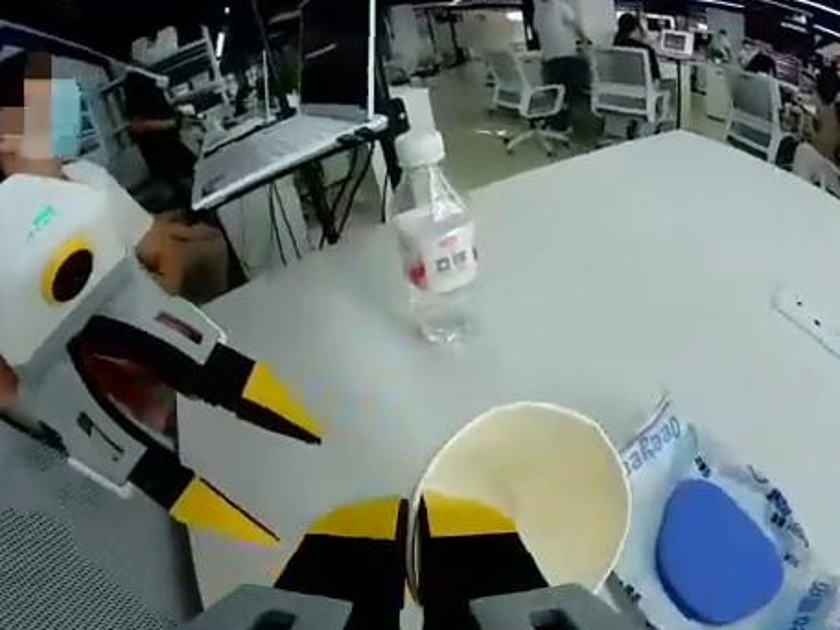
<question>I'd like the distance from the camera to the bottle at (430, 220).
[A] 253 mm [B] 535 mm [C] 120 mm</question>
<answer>A</answer>
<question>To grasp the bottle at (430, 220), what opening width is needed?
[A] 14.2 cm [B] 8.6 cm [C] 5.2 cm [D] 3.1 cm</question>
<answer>C</answer>
